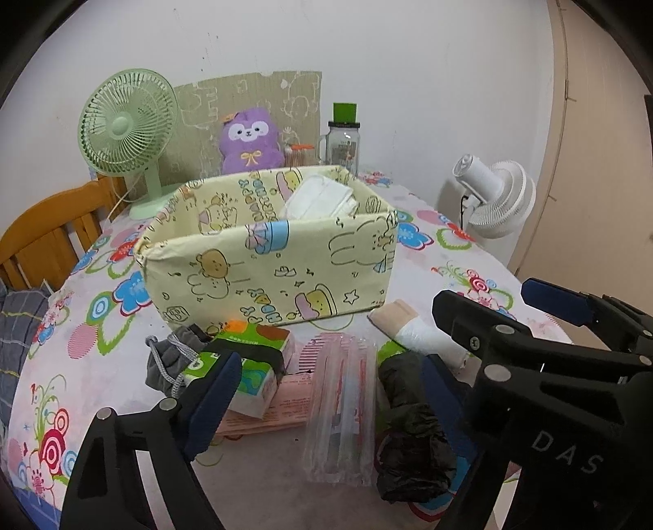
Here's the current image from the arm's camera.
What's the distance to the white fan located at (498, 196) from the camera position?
In this image, the depth of the white fan located at (498, 196) is roughly 23.6 inches.
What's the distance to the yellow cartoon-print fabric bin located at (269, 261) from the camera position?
In this image, the depth of the yellow cartoon-print fabric bin located at (269, 261) is roughly 6.5 inches.
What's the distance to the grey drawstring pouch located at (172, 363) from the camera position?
In this image, the depth of the grey drawstring pouch located at (172, 363) is roughly 5.8 inches.
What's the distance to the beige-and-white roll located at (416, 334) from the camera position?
In this image, the depth of the beige-and-white roll located at (416, 334) is roughly 7.6 inches.
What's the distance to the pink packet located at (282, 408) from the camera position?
In this image, the depth of the pink packet located at (282, 408) is roughly 5.9 inches.
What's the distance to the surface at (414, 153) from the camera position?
In this image, the depth of the surface at (414, 153) is roughly 26.5 inches.
